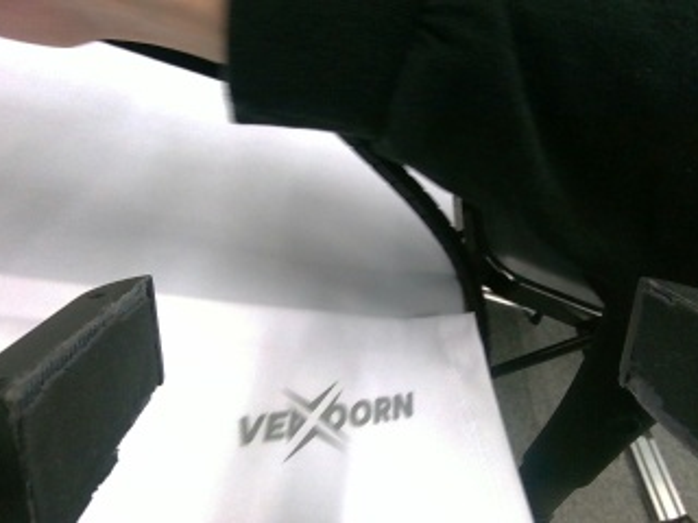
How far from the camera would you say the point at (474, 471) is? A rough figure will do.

17 cm

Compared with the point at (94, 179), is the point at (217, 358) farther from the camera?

no

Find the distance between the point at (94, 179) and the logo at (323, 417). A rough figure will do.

15 cm

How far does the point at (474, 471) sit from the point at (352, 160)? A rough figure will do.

19 cm

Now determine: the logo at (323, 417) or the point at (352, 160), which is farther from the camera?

the point at (352, 160)

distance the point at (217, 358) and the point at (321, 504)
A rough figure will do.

6 cm

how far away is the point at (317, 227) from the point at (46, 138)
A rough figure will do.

14 cm

